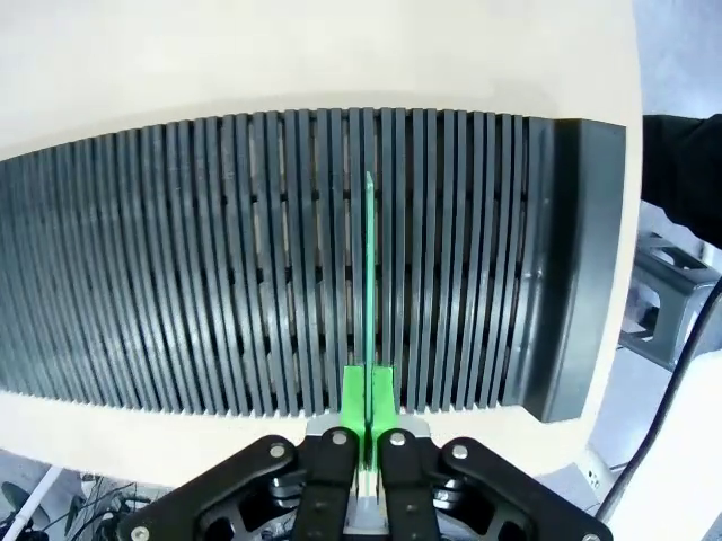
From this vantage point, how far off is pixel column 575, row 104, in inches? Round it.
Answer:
8 in
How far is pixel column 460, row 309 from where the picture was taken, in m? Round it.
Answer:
0.22 m
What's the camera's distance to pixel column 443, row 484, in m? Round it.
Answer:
0.09 m
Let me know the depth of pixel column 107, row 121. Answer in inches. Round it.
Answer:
8 in
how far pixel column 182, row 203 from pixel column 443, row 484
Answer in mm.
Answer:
182 mm
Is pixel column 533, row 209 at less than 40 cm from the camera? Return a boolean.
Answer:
true
